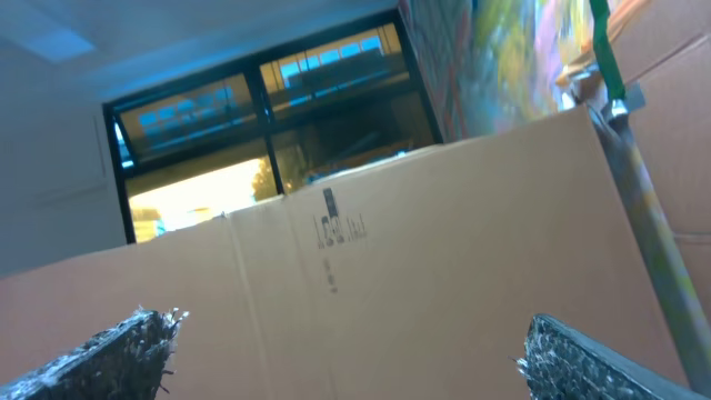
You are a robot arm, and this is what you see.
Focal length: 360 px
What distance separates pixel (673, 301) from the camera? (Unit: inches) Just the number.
27.8
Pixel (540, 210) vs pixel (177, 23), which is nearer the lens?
pixel (540, 210)
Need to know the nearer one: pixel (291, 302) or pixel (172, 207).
pixel (291, 302)
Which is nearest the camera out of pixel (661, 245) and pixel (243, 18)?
pixel (661, 245)
